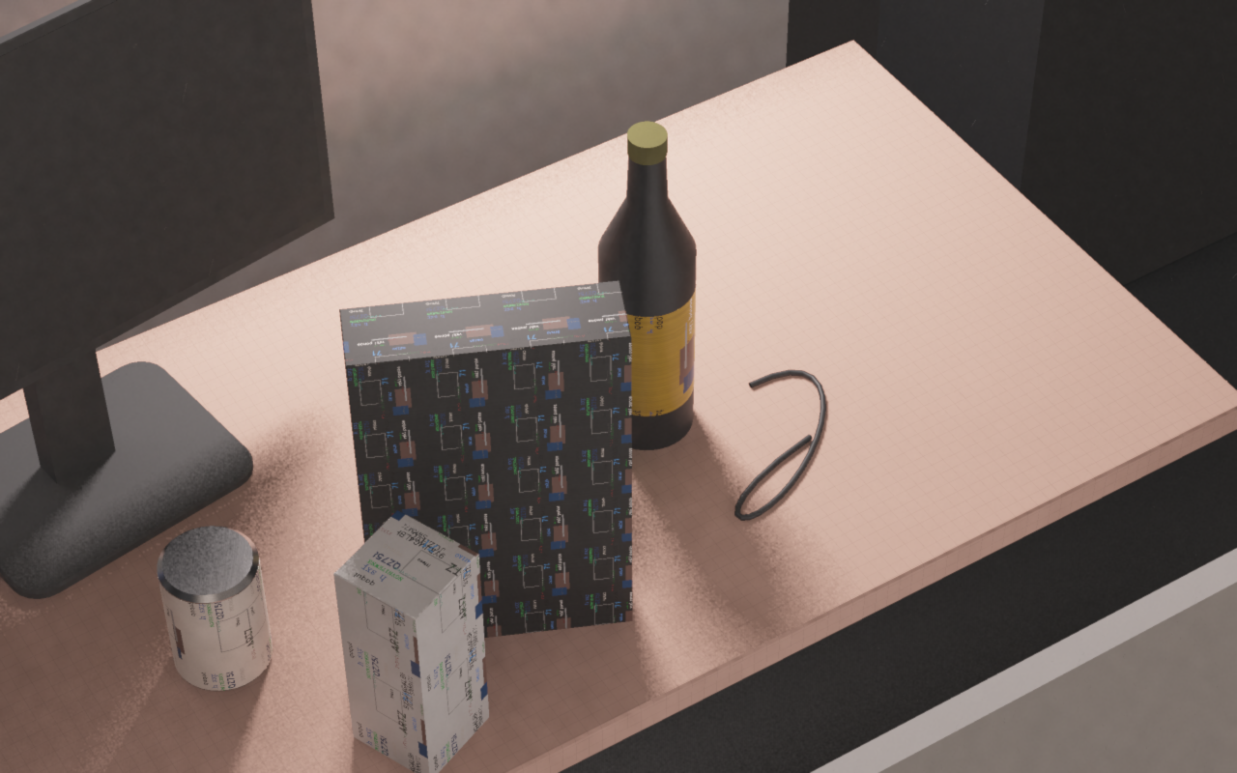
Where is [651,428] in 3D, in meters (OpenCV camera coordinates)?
(0.027, 0.034, 2.216)

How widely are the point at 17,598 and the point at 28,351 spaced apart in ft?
0.647

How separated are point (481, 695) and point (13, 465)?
460 mm

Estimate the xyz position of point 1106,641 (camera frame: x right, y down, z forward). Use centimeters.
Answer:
(28.1, 14.7, 160.0)

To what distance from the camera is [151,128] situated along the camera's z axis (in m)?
2.034

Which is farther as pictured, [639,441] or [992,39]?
[992,39]

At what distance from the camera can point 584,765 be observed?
9.787 ft

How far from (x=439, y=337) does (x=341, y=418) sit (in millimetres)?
388

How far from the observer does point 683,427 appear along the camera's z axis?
223.6cm

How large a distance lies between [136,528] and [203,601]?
0.656ft

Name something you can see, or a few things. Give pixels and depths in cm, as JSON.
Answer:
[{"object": "can", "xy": [215, 608], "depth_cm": 199.3}]

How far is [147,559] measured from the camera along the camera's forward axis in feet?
7.074

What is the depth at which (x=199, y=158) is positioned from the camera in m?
2.086

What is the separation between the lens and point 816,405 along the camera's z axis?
226.9 cm

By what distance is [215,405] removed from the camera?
2.273 m

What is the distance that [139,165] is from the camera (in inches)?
80.61

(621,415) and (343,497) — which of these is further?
(343,497)

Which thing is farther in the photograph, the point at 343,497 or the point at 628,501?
the point at 343,497
